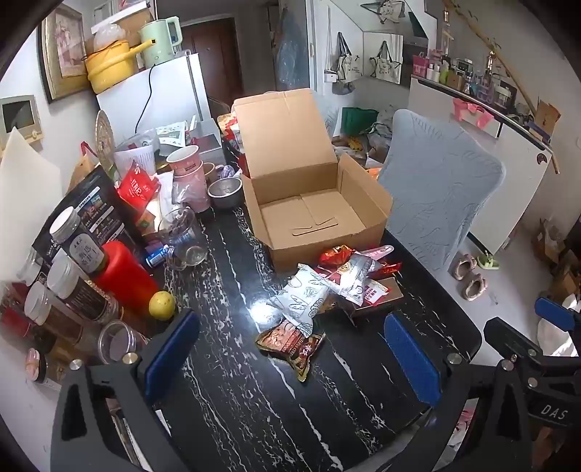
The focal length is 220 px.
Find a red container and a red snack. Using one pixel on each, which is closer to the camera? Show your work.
Red container: at (124, 277), depth: about 31.0 cm
Red snack: at (333, 257), depth: about 37.4 cm
Compare the depths: 31.0 < 37.4
Answer: red container
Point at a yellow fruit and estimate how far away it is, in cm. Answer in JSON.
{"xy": [162, 304], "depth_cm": 35.4}
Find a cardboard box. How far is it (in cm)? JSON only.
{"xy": [309, 203], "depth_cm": 56.2}
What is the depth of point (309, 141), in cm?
52.8
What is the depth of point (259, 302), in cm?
40.2
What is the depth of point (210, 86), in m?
2.822
